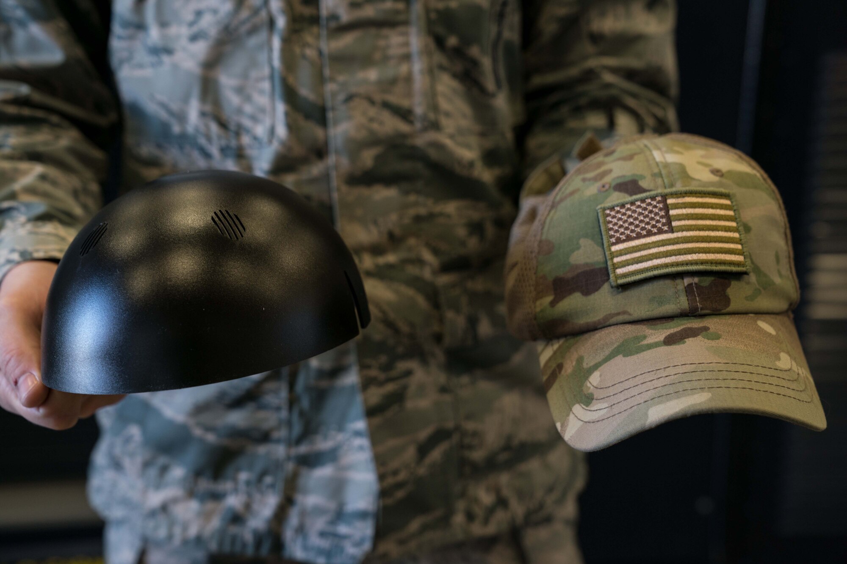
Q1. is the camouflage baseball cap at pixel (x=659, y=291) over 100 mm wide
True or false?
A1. true

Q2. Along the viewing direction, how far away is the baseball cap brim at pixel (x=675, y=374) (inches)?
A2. 17.2 in

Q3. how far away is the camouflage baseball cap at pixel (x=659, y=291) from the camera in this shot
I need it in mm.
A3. 476 mm

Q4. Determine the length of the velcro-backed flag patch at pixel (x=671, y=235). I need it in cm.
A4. 8.7 cm

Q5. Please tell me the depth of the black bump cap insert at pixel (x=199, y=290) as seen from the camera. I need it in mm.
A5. 406 mm

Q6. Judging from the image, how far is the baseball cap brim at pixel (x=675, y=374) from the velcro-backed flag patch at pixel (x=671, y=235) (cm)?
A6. 9.3 cm

